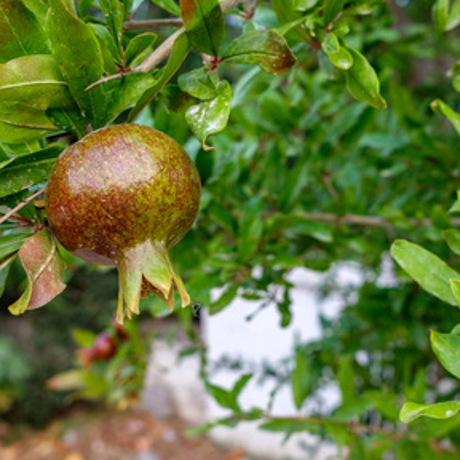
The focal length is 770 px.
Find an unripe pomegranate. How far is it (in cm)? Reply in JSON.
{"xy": [125, 208], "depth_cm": 33.7}
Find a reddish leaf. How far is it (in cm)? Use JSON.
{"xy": [40, 272], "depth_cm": 34.2}
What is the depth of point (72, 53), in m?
0.334
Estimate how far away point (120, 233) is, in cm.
34.2
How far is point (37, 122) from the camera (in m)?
0.353
